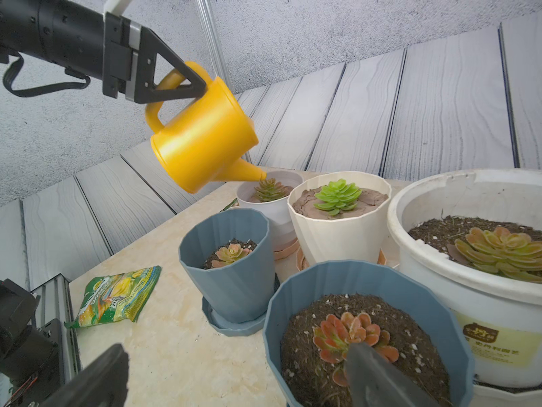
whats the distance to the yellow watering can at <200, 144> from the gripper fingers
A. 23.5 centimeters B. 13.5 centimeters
A

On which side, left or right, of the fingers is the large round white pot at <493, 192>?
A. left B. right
B

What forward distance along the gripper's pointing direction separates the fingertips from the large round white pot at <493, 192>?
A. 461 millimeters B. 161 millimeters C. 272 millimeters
B

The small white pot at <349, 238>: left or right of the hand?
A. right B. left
A

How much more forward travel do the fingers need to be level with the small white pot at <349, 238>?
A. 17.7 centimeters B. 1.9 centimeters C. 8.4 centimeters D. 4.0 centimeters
A

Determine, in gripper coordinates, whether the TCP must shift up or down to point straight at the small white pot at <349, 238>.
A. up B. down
B

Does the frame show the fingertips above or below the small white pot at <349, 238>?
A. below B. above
A

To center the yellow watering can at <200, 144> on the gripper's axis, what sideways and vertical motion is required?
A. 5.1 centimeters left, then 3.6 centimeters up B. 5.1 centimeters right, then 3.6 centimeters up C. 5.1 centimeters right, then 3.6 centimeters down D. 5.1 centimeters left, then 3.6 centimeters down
A

